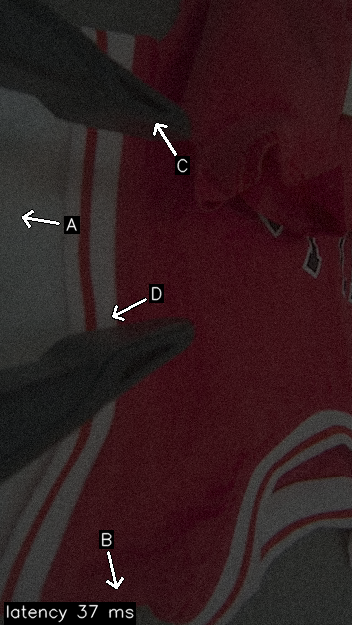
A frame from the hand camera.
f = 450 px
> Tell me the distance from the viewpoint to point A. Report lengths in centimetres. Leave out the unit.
12.9
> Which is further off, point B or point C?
point B
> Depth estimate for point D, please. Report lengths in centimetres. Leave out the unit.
14.3
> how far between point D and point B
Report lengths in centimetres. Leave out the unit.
8.0
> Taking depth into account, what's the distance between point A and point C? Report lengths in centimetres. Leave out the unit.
5.5
